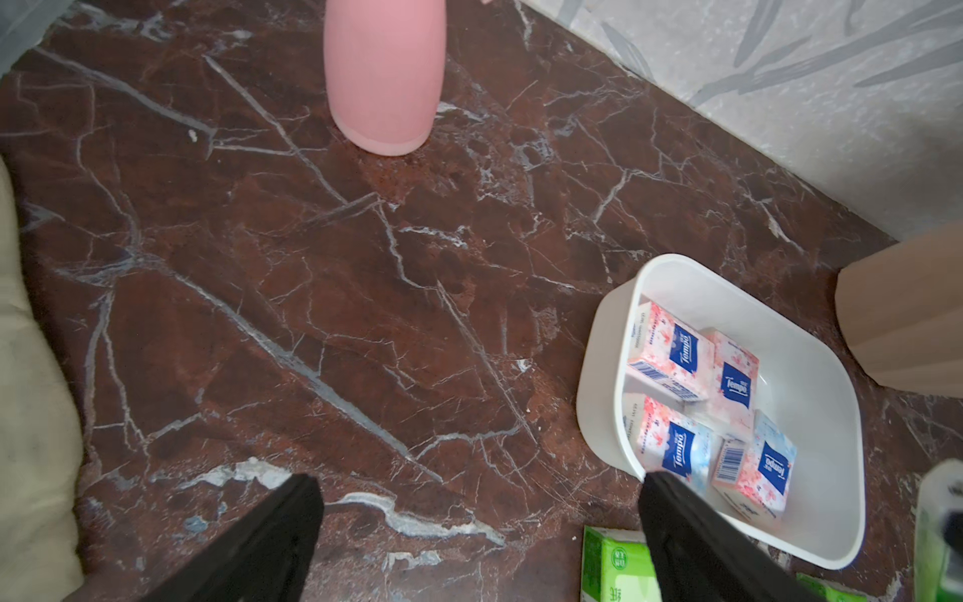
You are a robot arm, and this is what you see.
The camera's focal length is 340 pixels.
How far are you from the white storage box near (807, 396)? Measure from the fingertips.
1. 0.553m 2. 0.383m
2. 0.383m
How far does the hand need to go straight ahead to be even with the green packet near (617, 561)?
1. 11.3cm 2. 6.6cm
2. 6.6cm
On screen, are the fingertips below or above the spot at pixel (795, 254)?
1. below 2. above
1. below
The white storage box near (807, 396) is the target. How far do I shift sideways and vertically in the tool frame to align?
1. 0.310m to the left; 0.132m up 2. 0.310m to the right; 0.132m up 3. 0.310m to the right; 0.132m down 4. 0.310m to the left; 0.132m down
3. 0.310m to the right; 0.132m down
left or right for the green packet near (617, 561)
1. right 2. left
1. right
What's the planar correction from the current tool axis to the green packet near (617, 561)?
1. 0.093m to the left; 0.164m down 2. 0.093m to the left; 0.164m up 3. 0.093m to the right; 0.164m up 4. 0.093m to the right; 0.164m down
4. 0.093m to the right; 0.164m down
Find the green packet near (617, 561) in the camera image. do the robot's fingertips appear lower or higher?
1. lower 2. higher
2. higher
